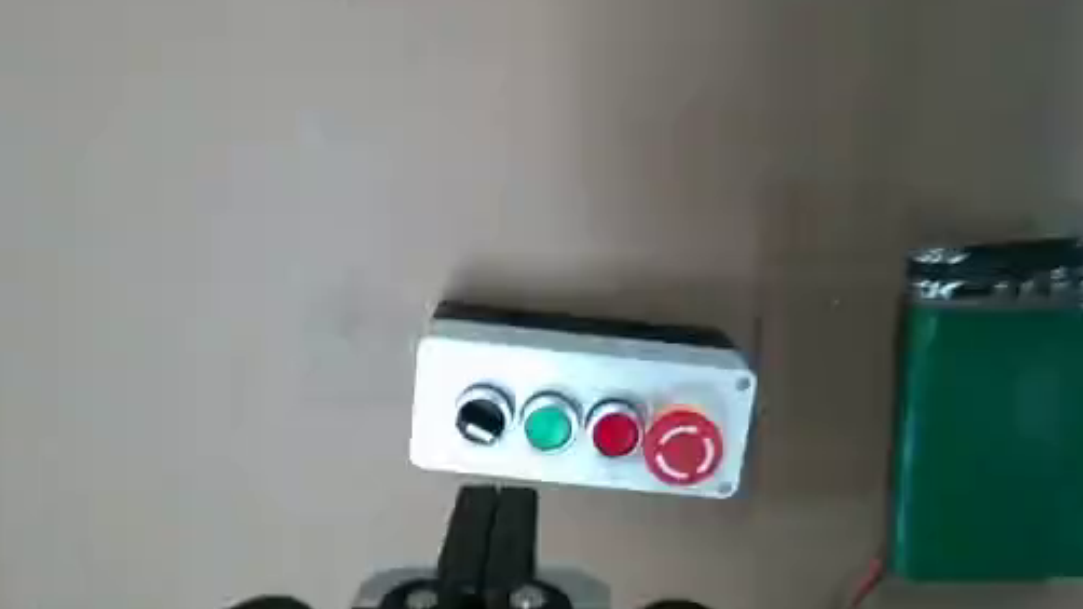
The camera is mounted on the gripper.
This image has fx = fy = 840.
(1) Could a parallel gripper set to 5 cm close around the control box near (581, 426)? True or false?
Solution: false
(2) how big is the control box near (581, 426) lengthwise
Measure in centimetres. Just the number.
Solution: 16.9
